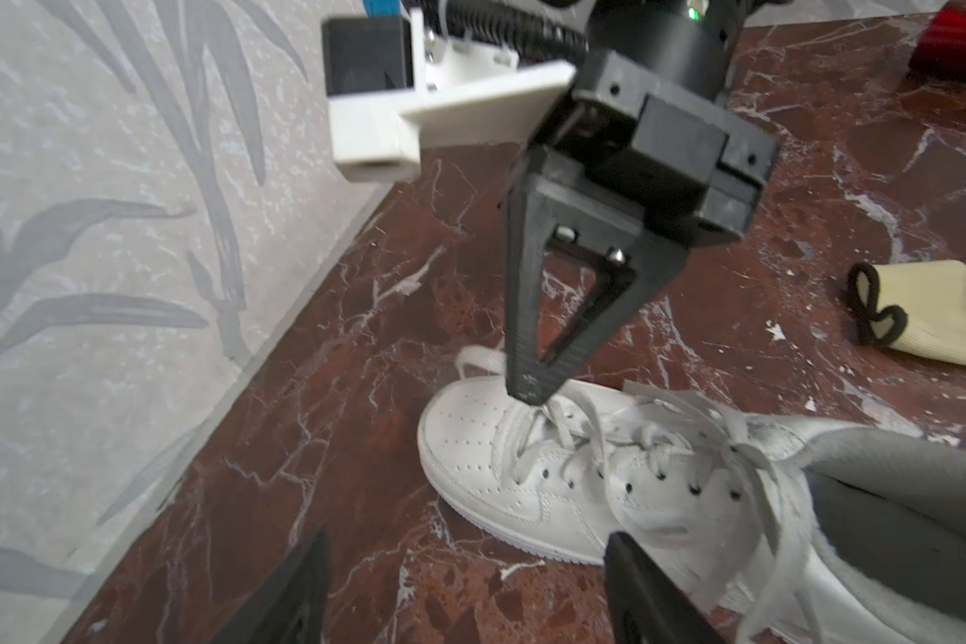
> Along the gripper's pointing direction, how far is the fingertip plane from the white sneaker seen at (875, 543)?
About 57 millimeters, forward only.
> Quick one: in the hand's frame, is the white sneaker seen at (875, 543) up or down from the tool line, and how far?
Move 75 millimeters down.
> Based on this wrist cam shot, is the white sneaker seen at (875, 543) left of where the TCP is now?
No.
